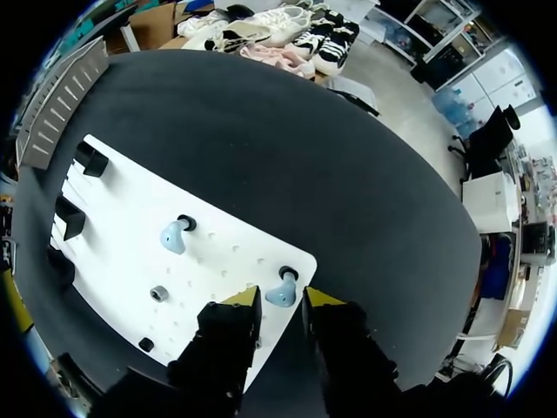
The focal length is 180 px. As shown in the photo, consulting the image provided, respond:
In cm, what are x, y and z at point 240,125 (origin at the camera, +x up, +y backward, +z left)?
(8.1, -14.3, 3.7)

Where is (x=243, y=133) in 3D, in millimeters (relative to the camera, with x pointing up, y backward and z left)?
(73, -143, 34)

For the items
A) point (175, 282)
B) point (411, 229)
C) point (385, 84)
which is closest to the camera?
point (175, 282)

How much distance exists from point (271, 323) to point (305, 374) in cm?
7.8

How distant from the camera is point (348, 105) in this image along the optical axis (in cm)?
16.7

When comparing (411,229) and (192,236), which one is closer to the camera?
(192,236)

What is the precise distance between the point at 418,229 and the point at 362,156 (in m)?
0.10

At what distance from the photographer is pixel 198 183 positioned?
13.3cm

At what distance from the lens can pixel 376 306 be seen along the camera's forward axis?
149 mm

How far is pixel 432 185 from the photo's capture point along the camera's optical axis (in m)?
0.18

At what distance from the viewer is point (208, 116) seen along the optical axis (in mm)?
139

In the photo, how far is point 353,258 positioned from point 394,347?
0.14 meters

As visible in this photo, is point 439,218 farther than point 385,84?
No

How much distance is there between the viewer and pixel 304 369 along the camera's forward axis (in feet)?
0.43

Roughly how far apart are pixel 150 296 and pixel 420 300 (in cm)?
27.5

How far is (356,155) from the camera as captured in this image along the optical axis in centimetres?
16.0

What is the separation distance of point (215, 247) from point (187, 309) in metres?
0.06

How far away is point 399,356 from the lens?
0.494 feet

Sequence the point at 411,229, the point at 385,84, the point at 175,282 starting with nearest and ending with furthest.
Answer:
the point at 175,282, the point at 411,229, the point at 385,84

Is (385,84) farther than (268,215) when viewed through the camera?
Yes

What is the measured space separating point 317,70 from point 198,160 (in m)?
0.55

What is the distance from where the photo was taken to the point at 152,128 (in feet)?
0.42

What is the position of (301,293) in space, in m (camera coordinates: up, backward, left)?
(-0.056, -0.131, -0.014)
